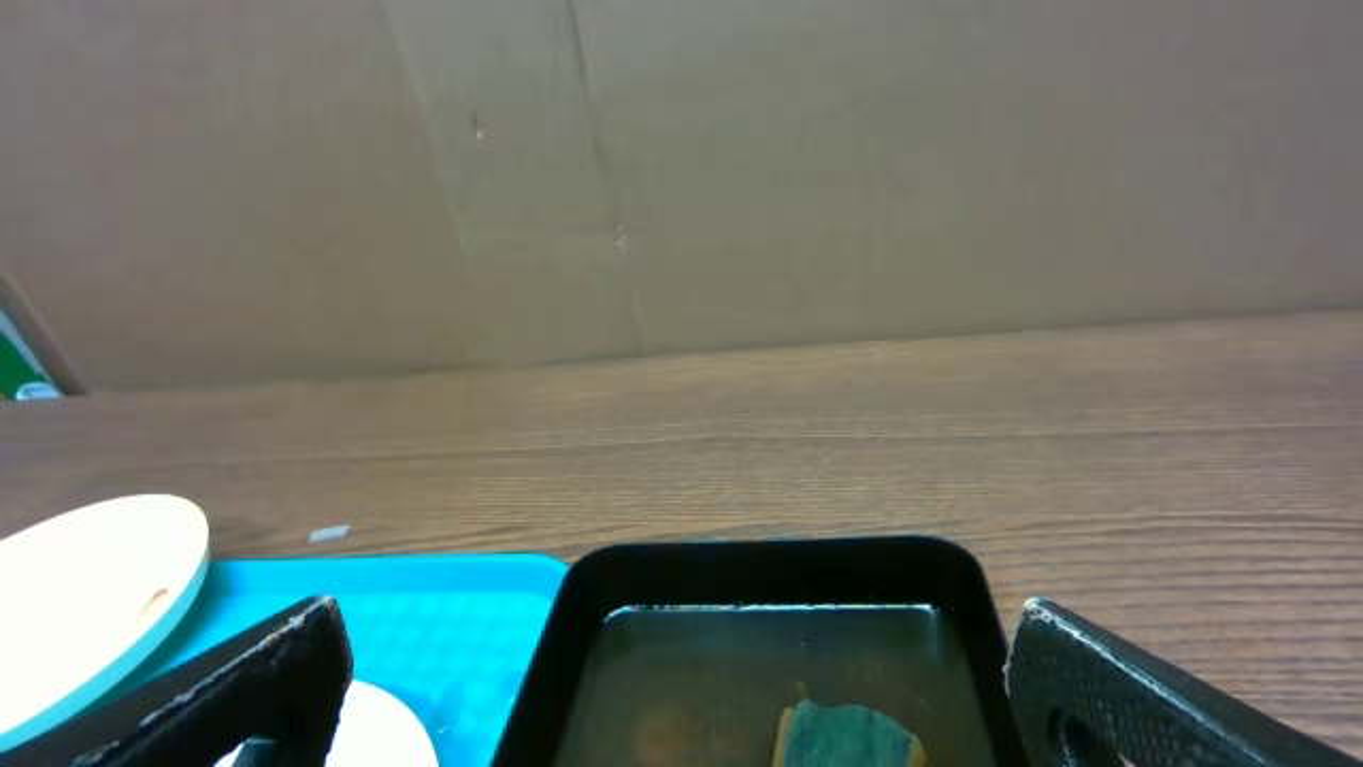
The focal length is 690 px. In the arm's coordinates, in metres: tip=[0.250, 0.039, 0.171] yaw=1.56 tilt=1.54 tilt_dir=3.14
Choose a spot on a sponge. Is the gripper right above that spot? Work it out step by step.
Sponge: pixel (835, 736)
Going straight down, the gripper lands: below the picture
Gap right in the picture ≈ 0.035 m
Gap up in the picture ≈ 0.105 m
Picture right, in the arm's axes = (cos(yaw), sin(yaw)) = (cos(1.56), sin(1.56)) = (0.011, 1.000)
Picture up, in the arm's axes = (-sin(yaw), cos(yaw)) = (-1.000, 0.011)
Move = gap right × picture right + gap up × picture up = 0.035 × (0.011, 1.000) + 0.105 × (-1.000, 0.011) = (-0.105, 0.036) m
Goal = tip + move = (0.250, 0.039) + (-0.105, 0.036) = (0.145, 0.075) m
Distance to move = √((-0.105)² + 0.036²) = 0.111 m
Lined up (within 0.02 m)? 0.111 ≥ 0.02, so no
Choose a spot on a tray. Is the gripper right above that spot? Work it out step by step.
Tray: pixel (441, 610)
Going straight down, the gripper lands: below the picture
Gap right in the picture ≈ -0.157 m
Gap up in the picture ≈ 0.208 m
Picture right, in the arm's axes = (cos(yaw), sin(yaw)) = (cos(1.56), sin(1.56)) = (0.011, 1.000)
Picture up, in the arm's axes = (-sin(yaw), cos(yaw)) = (-1.000, 0.011)
Move = gap right × picture right + gap up × picture up = -0.157 × (0.011, 1.000) + 0.208 × (-1.000, 0.011) = (-0.210, -0.155) m
Goal = tip + move = (0.250, 0.039) + (-0.210, -0.155) = (0.040, -0.116) m
Distance to move = √((-0.210)² + (-0.155)²) = 0.261 m
Lined up (within 0.02 m)? 0.261 ≥ 0.02, so no
